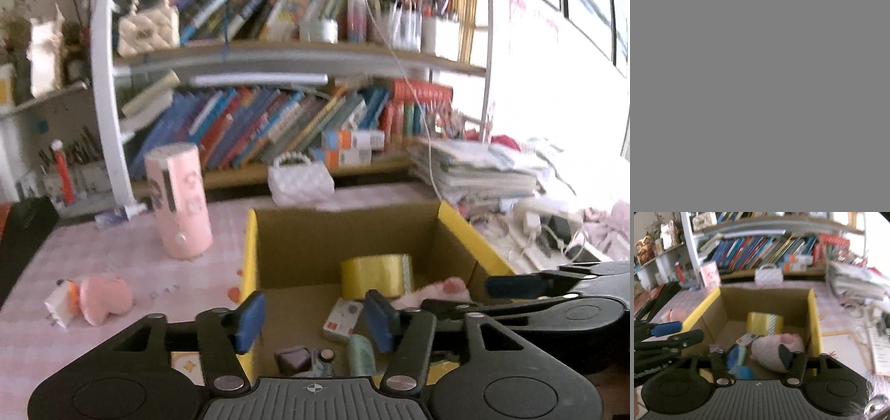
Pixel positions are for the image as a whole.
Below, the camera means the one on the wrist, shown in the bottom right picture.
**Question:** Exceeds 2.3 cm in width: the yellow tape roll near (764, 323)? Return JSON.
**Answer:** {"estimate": true}

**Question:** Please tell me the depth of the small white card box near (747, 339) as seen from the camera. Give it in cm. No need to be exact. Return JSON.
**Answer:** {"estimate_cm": 29}

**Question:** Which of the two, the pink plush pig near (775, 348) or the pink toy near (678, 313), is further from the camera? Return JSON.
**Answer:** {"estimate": "pink toy"}

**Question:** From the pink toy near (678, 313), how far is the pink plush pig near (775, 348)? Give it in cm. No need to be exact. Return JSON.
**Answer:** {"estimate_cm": 39}

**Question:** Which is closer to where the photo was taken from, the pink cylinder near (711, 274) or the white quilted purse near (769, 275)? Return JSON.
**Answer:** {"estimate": "pink cylinder"}

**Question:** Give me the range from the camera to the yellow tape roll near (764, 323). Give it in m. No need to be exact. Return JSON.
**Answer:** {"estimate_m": 0.24}

